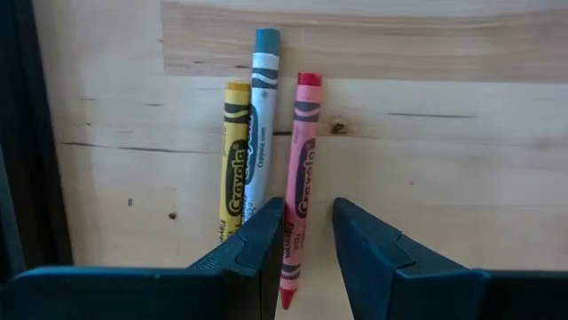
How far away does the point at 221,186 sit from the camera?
4.14 inches

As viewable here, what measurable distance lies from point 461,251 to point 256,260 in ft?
0.28

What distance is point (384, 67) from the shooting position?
9.5 cm

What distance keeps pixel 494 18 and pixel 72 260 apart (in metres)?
0.19

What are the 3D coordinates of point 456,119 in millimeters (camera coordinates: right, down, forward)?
(57, -14, 96)

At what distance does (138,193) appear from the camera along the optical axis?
0.12 m

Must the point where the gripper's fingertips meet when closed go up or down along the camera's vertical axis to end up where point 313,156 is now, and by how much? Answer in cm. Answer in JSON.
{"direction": "up", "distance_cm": 2.1}

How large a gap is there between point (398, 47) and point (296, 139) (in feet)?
0.14

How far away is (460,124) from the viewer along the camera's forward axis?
0.314 ft

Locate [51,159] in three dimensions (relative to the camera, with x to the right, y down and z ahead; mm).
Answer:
(-95, -1, 115)

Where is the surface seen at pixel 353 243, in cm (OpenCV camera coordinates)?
(1.9, 2.3, 8.2)

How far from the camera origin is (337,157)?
0.339 feet

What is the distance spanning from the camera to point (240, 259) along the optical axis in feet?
0.20

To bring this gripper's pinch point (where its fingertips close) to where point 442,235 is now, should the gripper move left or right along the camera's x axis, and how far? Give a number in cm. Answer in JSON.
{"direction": "right", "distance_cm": 4.8}

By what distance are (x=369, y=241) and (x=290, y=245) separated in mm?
41

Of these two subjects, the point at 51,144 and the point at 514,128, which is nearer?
the point at 514,128

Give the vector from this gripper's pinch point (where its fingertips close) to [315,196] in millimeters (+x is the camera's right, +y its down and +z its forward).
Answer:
(1, -7, -2)

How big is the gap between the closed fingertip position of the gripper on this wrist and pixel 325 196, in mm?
8

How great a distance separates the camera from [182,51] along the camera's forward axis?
0.332ft

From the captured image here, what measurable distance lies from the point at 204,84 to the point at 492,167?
0.342ft

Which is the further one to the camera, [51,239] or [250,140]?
[51,239]

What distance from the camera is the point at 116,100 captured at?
108 millimetres

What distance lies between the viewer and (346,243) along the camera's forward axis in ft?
0.29

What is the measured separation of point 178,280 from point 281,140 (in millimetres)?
74
